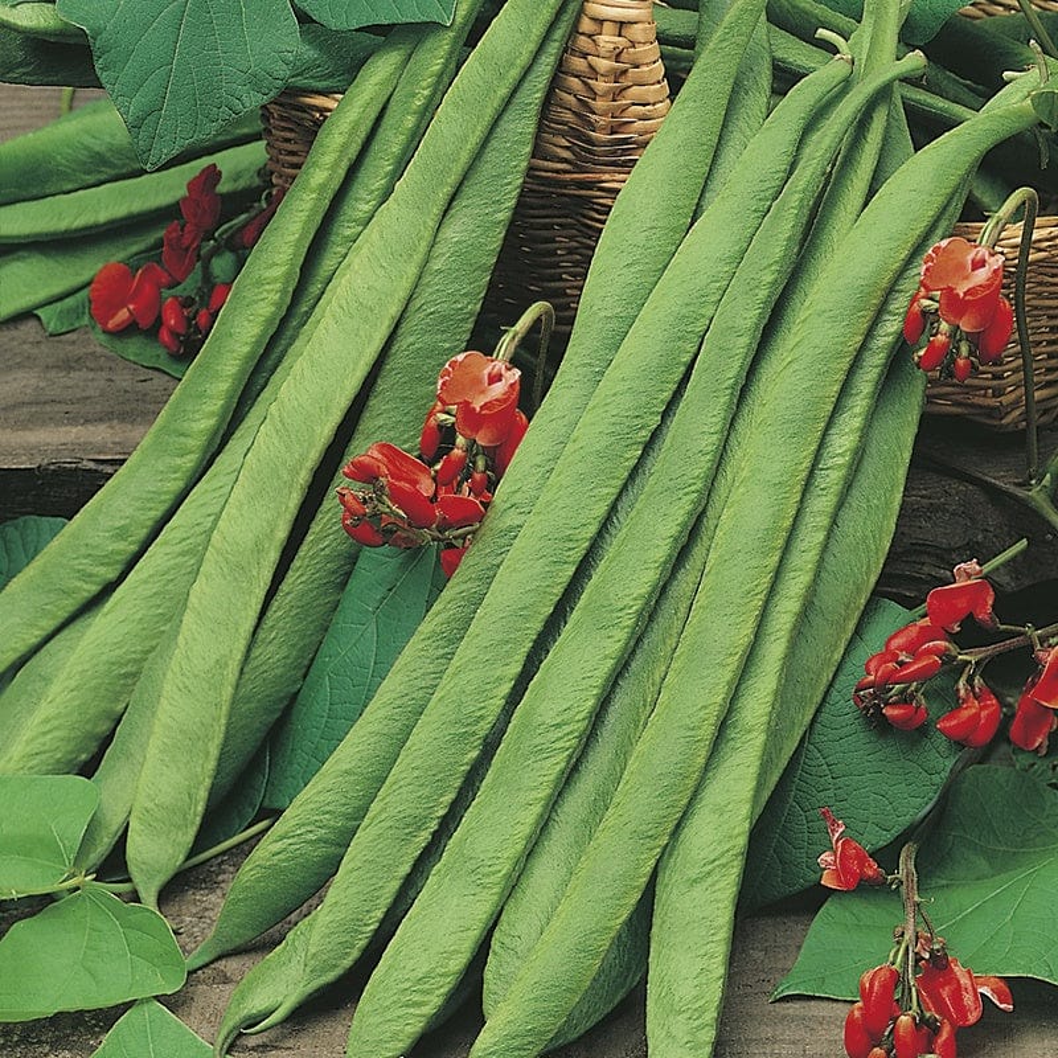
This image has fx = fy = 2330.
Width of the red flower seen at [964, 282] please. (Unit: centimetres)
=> ~2.3 cm
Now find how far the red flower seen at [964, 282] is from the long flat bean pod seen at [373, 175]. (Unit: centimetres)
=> ~16.3 cm
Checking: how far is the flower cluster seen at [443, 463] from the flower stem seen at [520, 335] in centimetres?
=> ~3.7 cm
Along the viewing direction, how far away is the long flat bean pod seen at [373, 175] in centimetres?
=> ~61.3 cm
